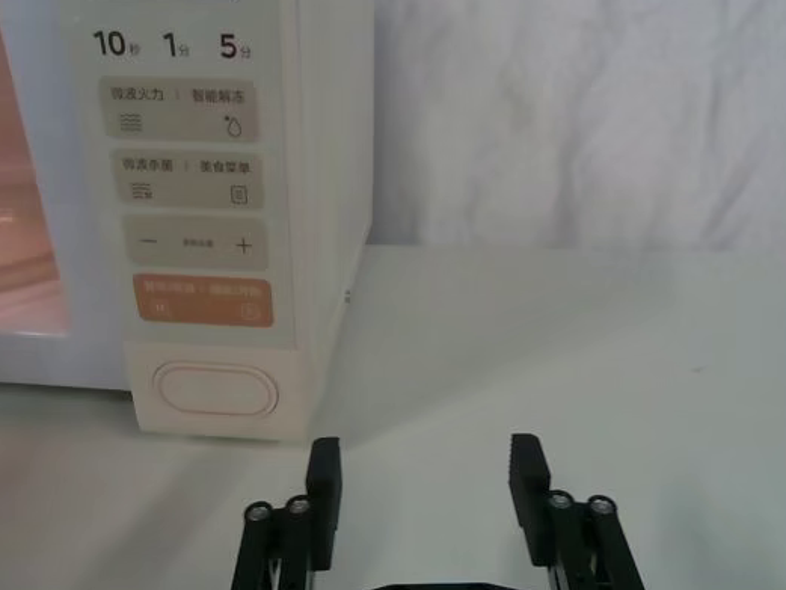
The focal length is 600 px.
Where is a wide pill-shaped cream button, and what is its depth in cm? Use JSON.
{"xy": [213, 390], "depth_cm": 26.9}
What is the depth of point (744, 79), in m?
0.542
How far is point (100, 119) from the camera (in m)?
0.219
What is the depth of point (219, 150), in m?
0.221
